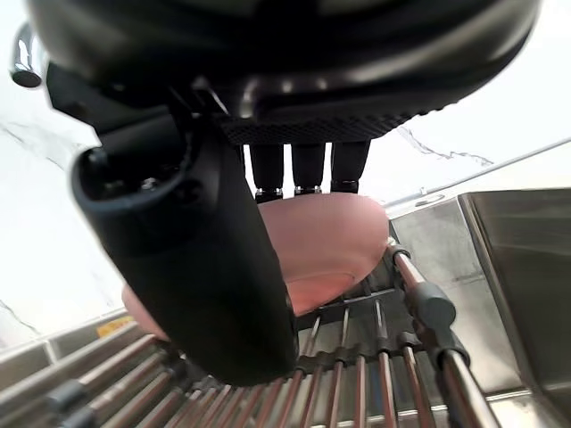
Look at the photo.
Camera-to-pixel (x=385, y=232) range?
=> 0.131 metres.
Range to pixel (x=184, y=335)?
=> 0.066 metres.
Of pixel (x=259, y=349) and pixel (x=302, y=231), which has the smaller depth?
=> Pixel (x=259, y=349).
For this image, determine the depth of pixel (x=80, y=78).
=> 0.047 metres.
